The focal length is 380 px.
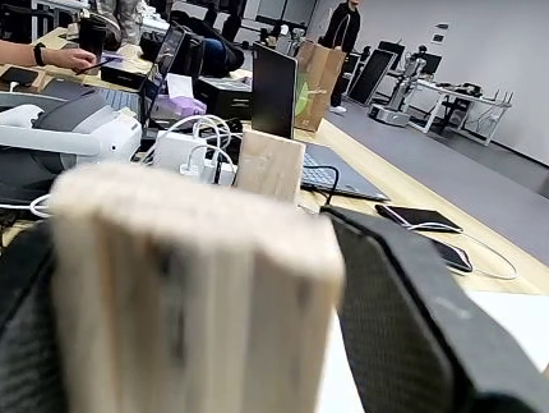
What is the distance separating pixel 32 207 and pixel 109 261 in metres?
0.474

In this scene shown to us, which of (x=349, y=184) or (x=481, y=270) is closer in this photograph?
(x=481, y=270)

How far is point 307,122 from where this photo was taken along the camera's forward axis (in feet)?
4.279

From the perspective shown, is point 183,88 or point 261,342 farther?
point 183,88

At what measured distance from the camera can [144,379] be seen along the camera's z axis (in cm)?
6.6

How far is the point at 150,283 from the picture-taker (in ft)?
0.202

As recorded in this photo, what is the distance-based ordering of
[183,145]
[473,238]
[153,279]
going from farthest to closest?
1. [473,238]
2. [183,145]
3. [153,279]

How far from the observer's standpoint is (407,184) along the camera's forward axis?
1.107 meters

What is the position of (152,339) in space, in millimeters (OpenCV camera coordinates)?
(-21, 23, 64)

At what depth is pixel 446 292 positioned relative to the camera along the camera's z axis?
0.065m

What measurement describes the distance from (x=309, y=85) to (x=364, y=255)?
1269 millimetres

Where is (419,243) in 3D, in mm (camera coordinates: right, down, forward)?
(26, 7, 75)

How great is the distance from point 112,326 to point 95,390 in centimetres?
1.4

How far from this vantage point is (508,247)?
0.840m

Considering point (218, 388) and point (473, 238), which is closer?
point (218, 388)

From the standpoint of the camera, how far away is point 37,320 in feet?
0.182

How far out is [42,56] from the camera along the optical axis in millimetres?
1156

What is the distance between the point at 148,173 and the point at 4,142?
516 mm

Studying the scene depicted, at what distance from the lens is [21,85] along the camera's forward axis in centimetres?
92.1

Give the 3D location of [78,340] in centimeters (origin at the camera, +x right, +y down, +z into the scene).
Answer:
(-3.4, 2.3, 6.3)

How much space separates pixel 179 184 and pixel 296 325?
0.035 meters

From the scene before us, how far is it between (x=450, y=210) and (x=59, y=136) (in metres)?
0.863

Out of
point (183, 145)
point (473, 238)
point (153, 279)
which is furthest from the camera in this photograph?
point (473, 238)
